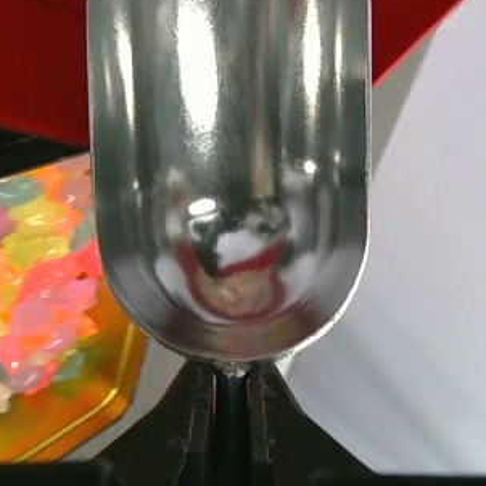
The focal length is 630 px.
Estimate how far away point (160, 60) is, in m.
0.12
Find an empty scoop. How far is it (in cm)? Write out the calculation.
Position in the image: (227, 140)
Edges: (111, 284), (356, 284)
Size in the image = 356 - 111 = 245 px
True size ≈ 5.0 cm
Distance = focal length * true size / size in the image = 630 * 5.0 / 245 = 12.9 cm
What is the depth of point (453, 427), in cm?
64.3
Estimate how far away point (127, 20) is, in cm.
11.2
